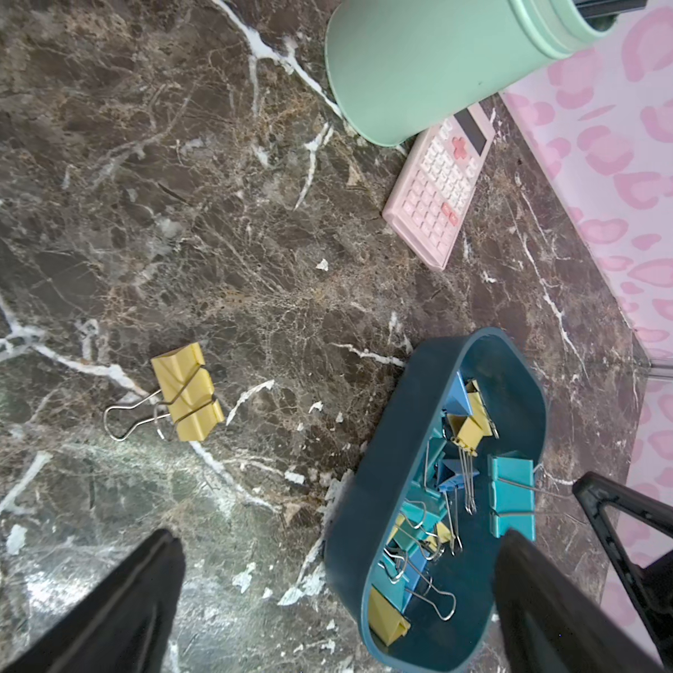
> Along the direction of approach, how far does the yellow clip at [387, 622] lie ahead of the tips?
9.1 cm
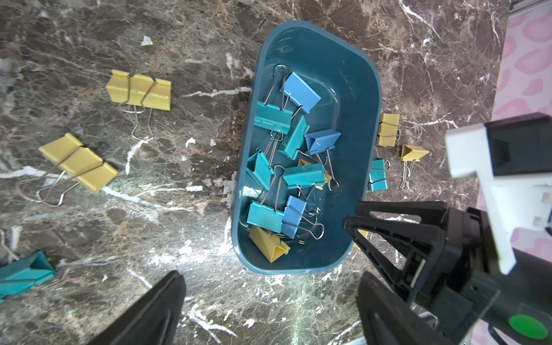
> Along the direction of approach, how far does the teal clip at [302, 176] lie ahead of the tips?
15.8 cm
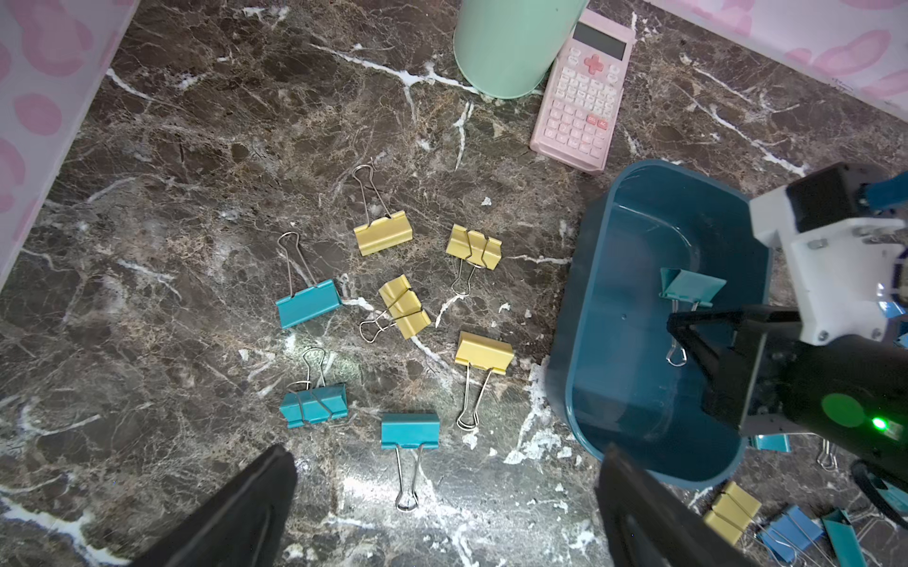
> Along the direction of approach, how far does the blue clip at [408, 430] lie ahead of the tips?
13.3 cm
